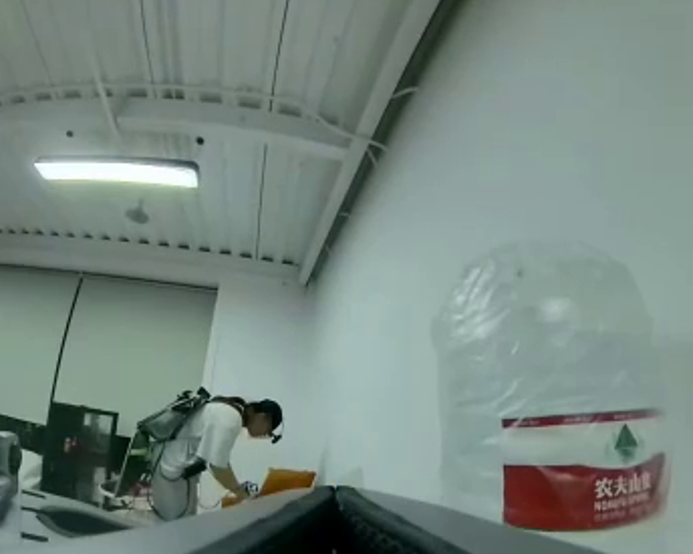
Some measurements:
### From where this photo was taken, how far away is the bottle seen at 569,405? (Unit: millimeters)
About 205 millimeters from the camera.

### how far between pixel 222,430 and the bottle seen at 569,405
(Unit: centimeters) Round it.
It comes to 145 centimeters.

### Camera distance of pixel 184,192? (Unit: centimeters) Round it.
Somewhere near 242 centimeters.

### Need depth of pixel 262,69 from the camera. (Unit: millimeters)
Approximately 1555 millimeters.

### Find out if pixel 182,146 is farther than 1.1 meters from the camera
Yep

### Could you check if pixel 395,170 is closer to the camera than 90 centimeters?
Nope

